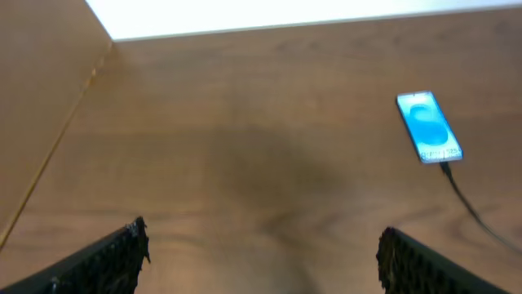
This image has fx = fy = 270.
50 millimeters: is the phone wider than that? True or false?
True.
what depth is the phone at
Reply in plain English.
The depth is 498 millimeters.
